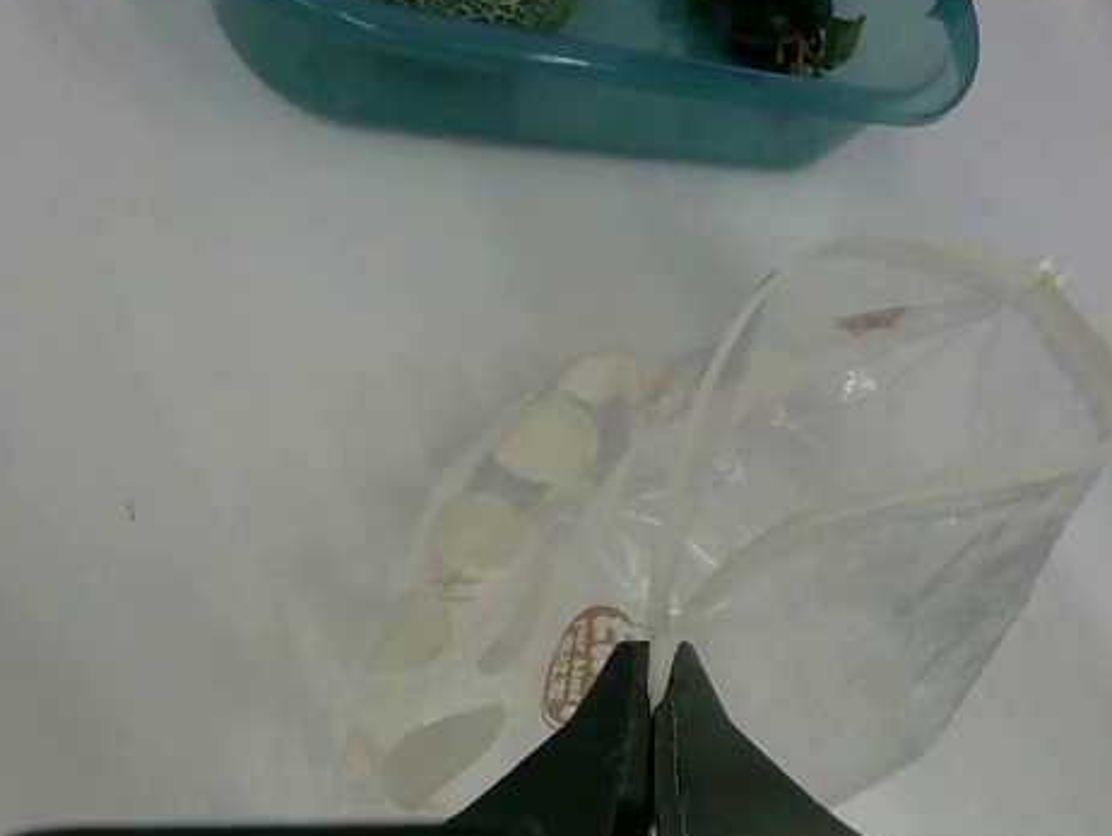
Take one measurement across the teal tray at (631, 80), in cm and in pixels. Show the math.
Real span ≈ 32.2 cm
Edges: (251, 67), (976, 67)
Apparent span = 976 - 251 = 725 px
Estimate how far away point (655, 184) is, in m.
0.44
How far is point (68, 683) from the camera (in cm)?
28.5
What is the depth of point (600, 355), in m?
0.40
